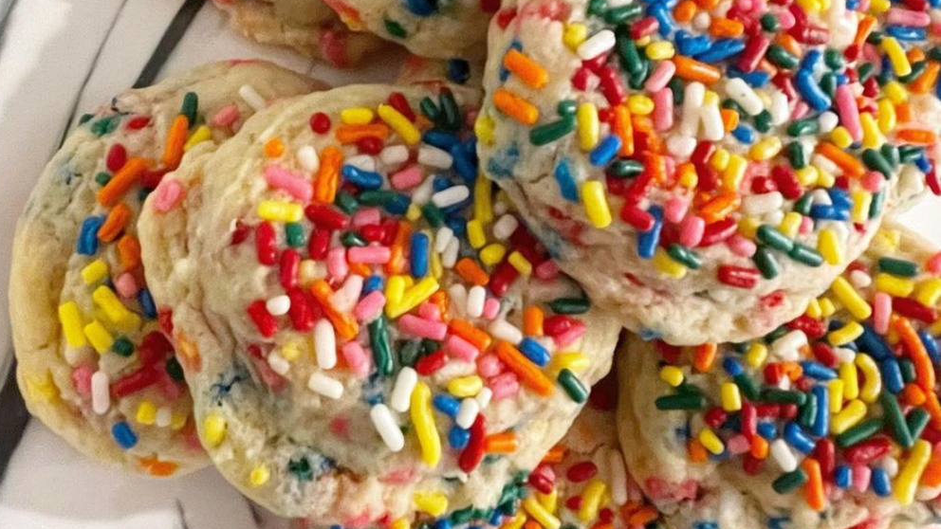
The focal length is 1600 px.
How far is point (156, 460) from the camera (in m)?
0.243
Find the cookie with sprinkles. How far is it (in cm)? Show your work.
Pixel: (367, 310)
Endpoints: (216, 152), (513, 473)
Span in the image = √((513 - 216)² + (473 - 152)²) = 437 px
Real span ≈ 6.1 cm
Distance from the camera = focal length × real span / span in the image = 1600 × 6.1 / 437 = 22.3 cm
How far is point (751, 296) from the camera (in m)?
0.218
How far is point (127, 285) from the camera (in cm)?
23.4
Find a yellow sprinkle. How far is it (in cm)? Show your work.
Pixel: (425, 425)
Endpoints: (418, 383), (433, 466)
Span in the image = √((433 - 418)² + (466 - 383)²) = 84 px
Real span ≈ 1.2 cm
Distance from the camera = focal length × real span / span in the image = 1600 × 1.2 / 84 = 22.9 cm
